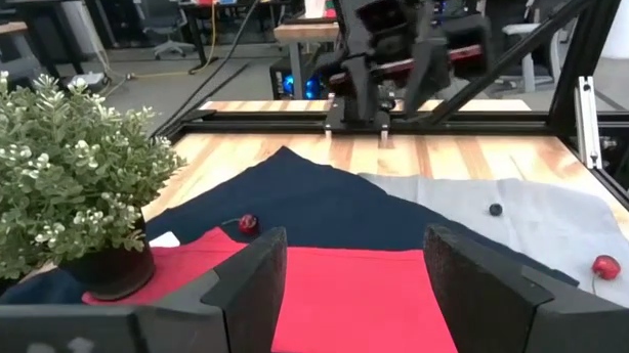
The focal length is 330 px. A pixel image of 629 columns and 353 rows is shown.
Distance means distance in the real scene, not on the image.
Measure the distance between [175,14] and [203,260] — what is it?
4654mm

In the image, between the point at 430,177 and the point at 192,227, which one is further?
the point at 430,177

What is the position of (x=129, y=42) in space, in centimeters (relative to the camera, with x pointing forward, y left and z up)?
(453.9, 249.8, 181.3)

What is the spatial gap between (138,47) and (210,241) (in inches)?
199.44

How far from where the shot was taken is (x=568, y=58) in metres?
0.55

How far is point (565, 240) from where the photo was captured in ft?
1.26

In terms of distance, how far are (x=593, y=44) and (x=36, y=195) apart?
0.74 m

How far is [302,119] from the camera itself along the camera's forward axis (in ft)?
2.38

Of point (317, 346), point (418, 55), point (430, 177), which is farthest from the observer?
point (430, 177)

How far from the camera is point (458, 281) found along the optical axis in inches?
3.21

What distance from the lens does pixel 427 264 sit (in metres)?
0.10

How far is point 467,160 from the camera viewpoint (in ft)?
1.82

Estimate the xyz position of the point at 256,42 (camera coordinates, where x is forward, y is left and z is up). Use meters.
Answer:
(4.338, 0.749, 1.739)

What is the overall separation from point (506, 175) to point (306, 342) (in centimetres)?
40.4

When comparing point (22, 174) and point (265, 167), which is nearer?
point (22, 174)

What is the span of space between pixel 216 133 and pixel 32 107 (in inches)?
17.96

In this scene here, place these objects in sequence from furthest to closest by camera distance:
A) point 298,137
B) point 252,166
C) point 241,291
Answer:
point 298,137 → point 252,166 → point 241,291

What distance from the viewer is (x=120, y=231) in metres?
0.28

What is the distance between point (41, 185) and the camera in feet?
0.81

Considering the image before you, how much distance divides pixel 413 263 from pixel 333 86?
232 millimetres

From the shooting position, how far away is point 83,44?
4.03m

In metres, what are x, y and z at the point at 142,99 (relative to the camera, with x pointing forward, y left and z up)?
(3.362, 1.719, 0.769)

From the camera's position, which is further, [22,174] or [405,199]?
[405,199]
